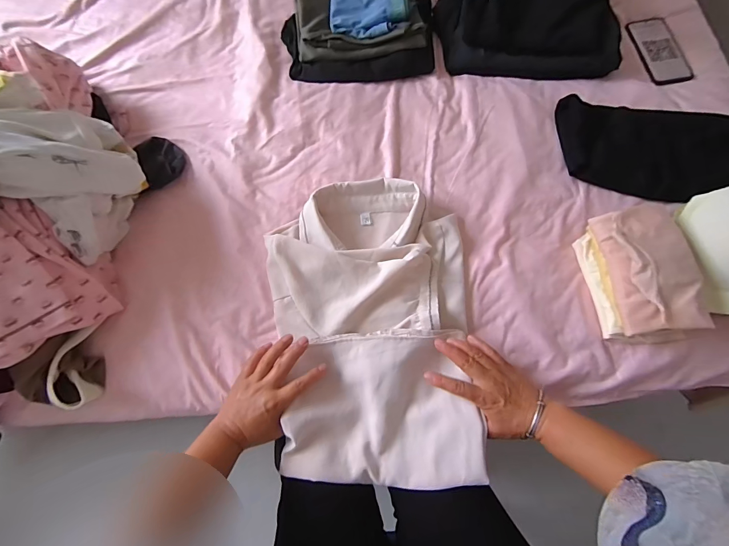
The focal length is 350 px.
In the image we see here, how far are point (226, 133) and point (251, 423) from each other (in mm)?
479

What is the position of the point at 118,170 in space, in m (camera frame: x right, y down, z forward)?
(-0.361, -0.151, 0.519)

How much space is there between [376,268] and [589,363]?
13.43 inches

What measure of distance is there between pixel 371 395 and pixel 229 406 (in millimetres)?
186

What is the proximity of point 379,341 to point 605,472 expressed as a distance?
0.952 ft

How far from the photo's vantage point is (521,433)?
17.32 inches

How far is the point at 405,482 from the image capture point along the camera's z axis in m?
0.45

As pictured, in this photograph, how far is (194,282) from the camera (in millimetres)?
554

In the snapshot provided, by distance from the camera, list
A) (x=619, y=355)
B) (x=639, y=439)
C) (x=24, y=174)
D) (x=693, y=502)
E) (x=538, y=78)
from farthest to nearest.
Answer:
(x=639, y=439), (x=538, y=78), (x=619, y=355), (x=24, y=174), (x=693, y=502)

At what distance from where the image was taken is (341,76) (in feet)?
2.21

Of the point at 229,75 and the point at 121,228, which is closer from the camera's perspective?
the point at 121,228

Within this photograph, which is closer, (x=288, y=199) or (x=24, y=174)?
(x=24, y=174)

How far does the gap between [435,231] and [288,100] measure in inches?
14.08

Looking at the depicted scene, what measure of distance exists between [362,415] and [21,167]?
0.52m

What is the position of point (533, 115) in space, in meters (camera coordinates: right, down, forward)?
(0.309, -0.288, 0.651)

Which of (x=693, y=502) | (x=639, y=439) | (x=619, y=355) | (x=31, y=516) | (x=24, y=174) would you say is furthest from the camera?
(x=31, y=516)

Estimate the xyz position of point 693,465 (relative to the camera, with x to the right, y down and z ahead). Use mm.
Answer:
(319, 187, 343)

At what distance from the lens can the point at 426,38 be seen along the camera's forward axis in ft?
2.20

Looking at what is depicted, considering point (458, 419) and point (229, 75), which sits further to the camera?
point (229, 75)

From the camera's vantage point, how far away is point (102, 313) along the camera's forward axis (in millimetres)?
519

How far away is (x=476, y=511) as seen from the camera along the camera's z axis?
1.527 ft

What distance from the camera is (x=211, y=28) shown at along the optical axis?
708 mm

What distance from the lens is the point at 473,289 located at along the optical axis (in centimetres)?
55.2
